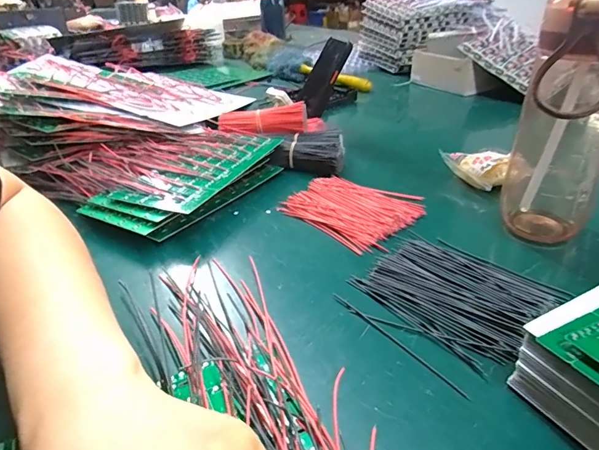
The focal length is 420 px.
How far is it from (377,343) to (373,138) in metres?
0.84

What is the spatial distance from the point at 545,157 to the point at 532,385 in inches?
7.94

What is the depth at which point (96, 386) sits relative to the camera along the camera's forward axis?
17.9cm

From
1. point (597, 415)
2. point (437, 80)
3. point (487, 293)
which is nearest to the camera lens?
point (597, 415)

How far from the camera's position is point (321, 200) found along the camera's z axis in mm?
450

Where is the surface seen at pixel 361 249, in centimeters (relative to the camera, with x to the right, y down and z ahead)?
(5.6, 2.2, 37.7)

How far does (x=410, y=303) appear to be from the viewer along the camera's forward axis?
0.31 metres

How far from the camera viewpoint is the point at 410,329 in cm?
29.2

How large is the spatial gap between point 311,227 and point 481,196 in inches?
7.99

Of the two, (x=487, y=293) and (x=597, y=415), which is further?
(x=487, y=293)

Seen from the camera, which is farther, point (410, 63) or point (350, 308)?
point (410, 63)

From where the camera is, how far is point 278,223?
1.396 feet

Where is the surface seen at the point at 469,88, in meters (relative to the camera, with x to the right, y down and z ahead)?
(0.338, -0.272, 0.813)

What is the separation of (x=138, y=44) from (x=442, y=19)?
74.6cm

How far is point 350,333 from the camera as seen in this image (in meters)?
0.29

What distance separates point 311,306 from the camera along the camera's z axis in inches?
12.39

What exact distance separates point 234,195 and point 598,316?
34.7 centimetres

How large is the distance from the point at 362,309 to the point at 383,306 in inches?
0.64

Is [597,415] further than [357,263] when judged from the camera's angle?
No

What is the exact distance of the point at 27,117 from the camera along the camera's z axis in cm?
47.6

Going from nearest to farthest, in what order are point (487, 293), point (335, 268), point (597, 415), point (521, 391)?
point (597, 415) < point (521, 391) < point (487, 293) < point (335, 268)

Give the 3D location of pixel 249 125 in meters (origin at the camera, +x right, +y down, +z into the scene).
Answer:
(-0.067, -0.133, 0.555)

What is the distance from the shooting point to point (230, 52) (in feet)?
4.08
